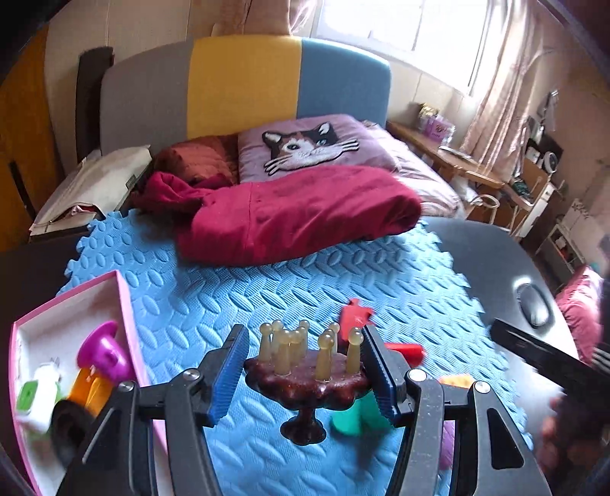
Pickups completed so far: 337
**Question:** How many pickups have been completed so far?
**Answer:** 337 pickups

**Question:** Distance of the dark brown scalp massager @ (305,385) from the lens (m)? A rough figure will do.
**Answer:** 0.08

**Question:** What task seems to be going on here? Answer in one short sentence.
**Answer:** Small objects seem to be getting picked up and sorted between the mat and the open tray.

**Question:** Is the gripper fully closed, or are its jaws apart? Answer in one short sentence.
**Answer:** The jaws are apart, with a dark brown object between them.

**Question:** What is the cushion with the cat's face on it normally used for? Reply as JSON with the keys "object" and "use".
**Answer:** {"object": "cushion", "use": "resting the head or back on"}

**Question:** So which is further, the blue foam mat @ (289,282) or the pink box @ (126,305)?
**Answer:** blue foam mat

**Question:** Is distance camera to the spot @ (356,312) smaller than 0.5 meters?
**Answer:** yes

